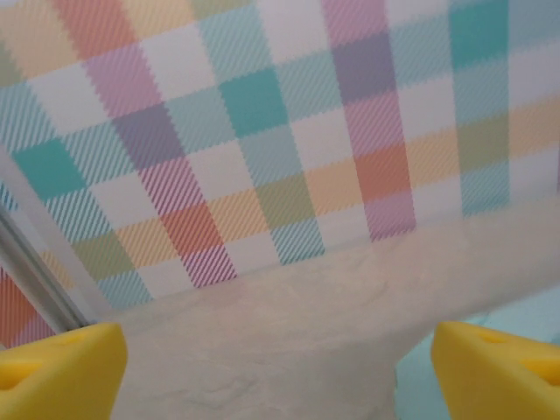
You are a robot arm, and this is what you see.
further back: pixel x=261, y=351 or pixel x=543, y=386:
pixel x=261, y=351
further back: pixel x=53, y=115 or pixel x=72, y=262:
pixel x=72, y=262
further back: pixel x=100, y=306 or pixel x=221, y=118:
pixel x=100, y=306
